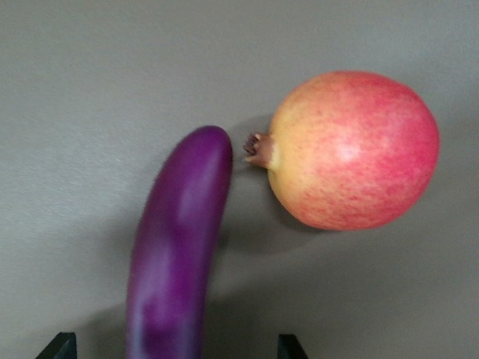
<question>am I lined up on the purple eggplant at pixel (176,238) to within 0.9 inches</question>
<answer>No</answer>
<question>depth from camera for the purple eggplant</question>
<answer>6.3 inches</answer>
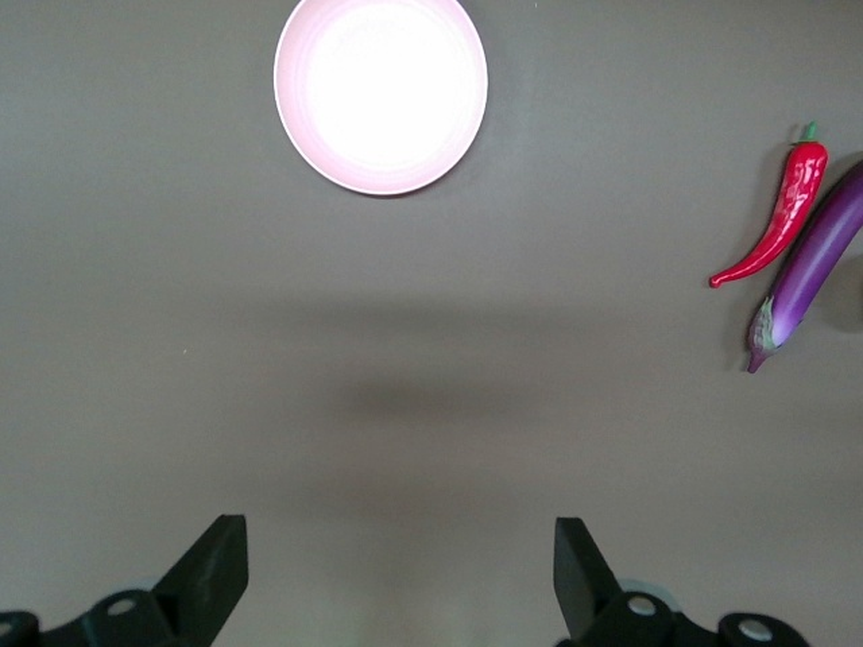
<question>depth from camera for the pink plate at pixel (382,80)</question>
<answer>19.5 inches</answer>
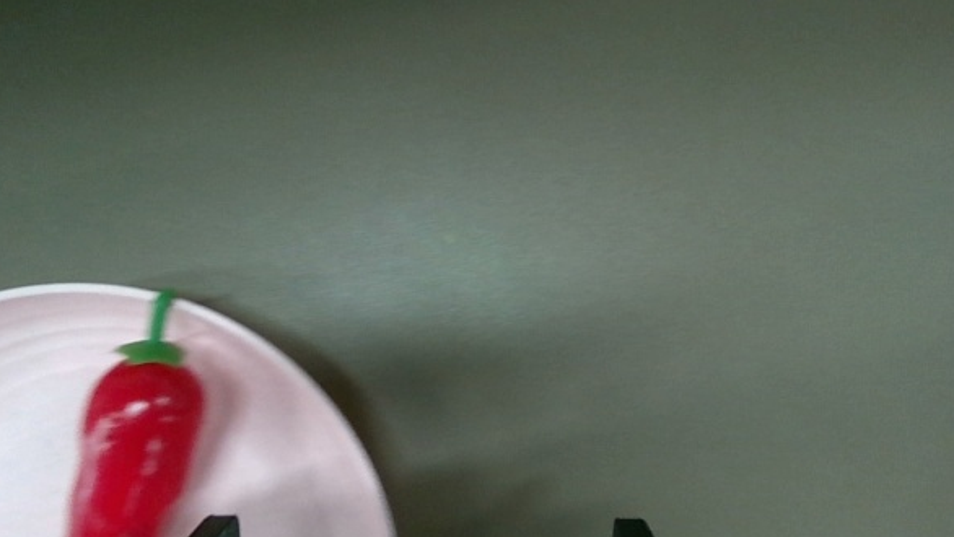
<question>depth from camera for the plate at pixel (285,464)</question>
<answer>8.3 inches</answer>
